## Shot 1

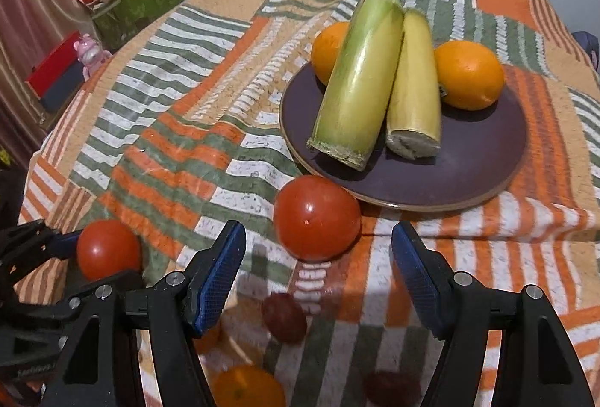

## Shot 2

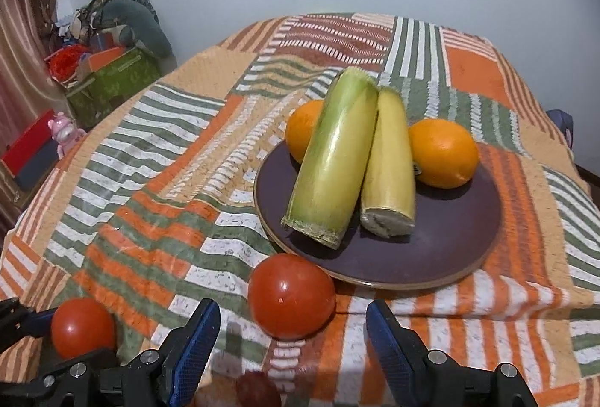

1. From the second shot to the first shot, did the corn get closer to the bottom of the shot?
No
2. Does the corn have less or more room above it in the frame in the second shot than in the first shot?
More
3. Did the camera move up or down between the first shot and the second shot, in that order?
Up
